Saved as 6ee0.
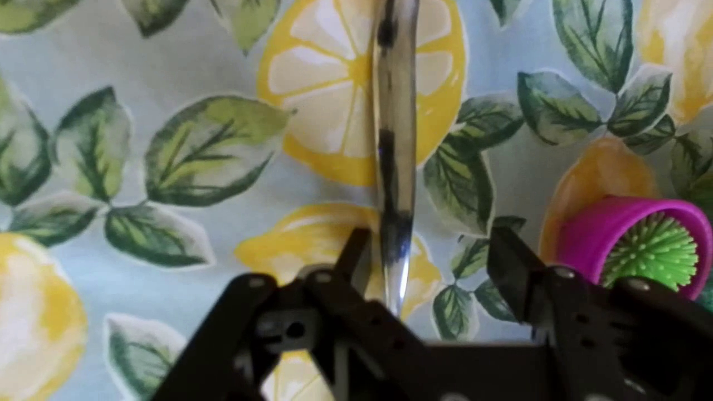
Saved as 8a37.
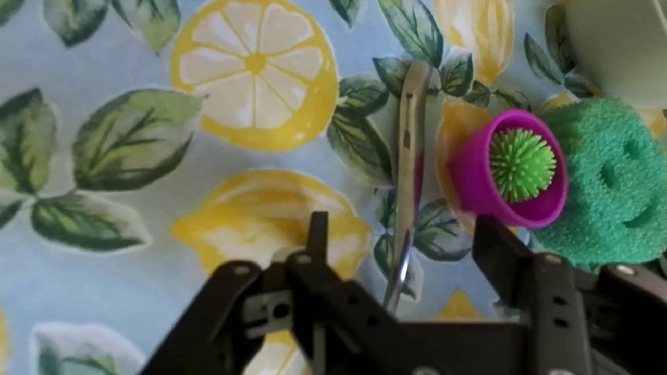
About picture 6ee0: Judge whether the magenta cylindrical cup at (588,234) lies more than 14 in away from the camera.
No.

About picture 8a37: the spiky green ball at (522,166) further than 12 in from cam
No.

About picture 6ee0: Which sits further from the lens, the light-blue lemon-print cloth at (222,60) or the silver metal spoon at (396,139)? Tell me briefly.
Farther: the silver metal spoon

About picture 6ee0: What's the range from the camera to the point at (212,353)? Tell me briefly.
Depth: 3.5 in.

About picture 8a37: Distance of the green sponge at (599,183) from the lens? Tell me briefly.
7.9 in or so.

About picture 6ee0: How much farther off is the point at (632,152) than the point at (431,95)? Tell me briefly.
by 1.2 in

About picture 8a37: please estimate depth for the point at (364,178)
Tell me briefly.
Roughly 7.3 in from the viewpoint.

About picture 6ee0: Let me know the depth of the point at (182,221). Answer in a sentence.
I'd estimate 5.8 in.

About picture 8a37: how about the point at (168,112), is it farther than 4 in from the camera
Yes.

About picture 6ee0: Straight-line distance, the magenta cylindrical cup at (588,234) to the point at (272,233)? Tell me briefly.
Approximately 4.9 in.

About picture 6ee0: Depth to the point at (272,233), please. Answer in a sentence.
I'd say 6.1 in.

